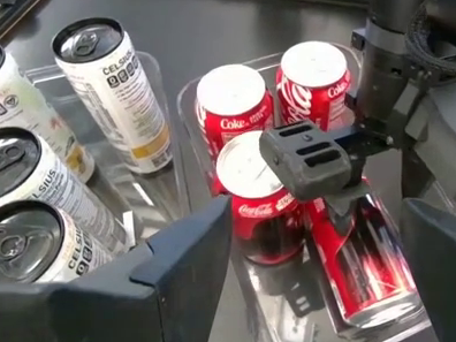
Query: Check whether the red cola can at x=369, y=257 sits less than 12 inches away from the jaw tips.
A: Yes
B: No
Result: A
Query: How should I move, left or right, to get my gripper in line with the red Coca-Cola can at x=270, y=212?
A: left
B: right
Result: A
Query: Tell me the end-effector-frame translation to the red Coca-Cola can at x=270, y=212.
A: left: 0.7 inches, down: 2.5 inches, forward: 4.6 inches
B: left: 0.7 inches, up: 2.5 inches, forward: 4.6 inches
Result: A
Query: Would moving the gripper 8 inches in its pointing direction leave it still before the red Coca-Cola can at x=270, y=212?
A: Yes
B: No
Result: B
